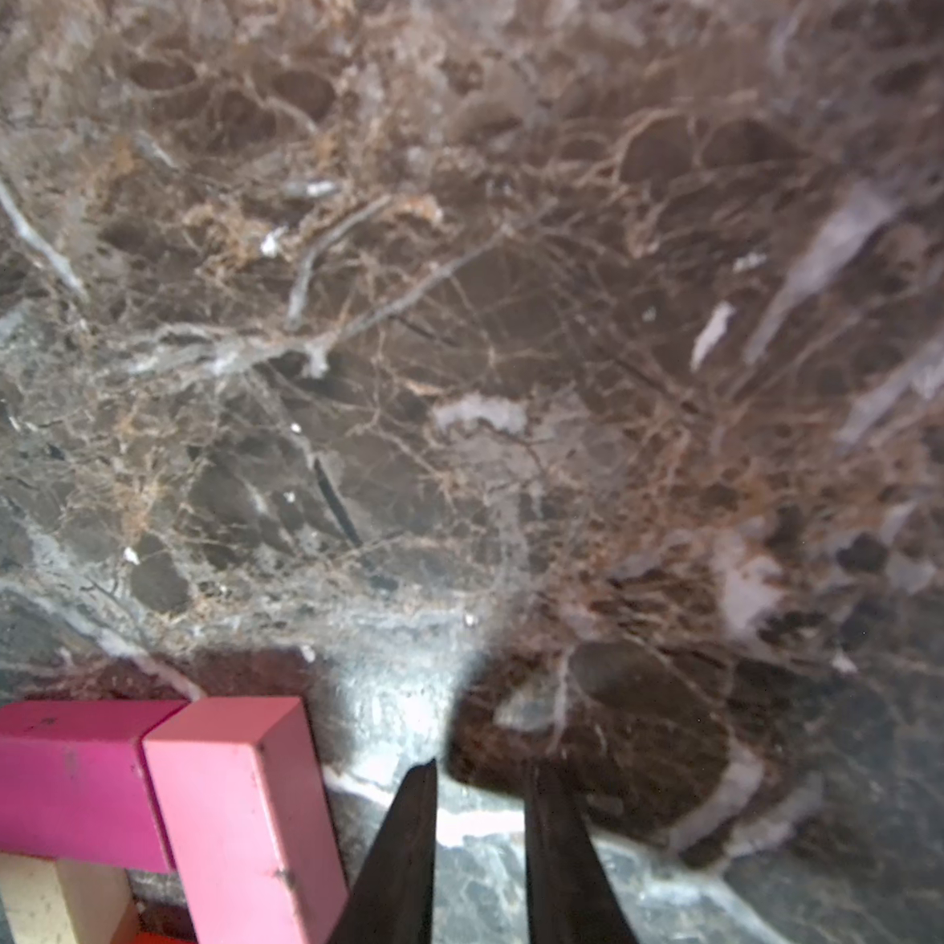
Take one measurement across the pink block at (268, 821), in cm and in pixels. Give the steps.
Actual size ~ 3.1 cm
Edges: (173, 846), (326, 806)
Size in pixels = sqrt((326 - 173)**2 + (846 - 806)**2) = 158 px
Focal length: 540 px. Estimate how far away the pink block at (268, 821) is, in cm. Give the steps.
Distance = focal length * actual size / size in pixels = 540 * 3.1 / 158 = 10.6 cm
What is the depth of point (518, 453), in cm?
8.7
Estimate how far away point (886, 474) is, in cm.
7.2
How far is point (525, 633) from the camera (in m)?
0.092
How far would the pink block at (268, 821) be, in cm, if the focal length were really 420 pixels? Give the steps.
Distance = focal length * actual size / size in pixels = 420 * 3.1 / 158 = 8.2 cm
